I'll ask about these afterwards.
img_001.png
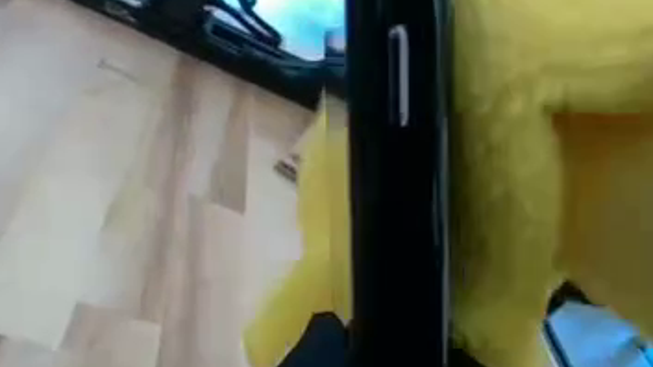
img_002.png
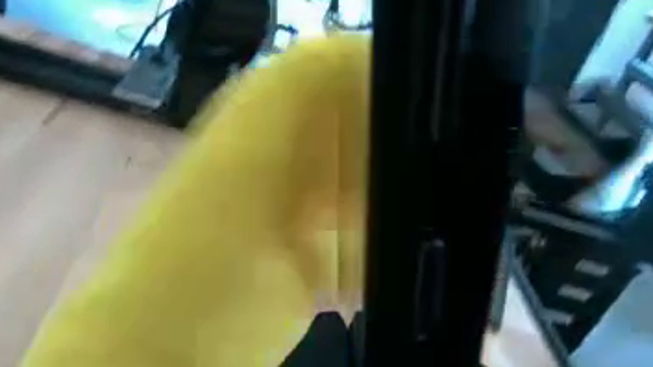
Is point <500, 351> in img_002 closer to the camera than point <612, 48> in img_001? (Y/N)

N

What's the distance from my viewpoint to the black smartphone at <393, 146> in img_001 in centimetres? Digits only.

7

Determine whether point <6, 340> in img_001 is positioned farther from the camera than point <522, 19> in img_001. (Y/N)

Y

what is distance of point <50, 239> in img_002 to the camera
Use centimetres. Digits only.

44

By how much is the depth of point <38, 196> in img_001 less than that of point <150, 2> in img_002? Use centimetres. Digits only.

339

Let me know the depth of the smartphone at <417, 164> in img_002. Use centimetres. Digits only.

7

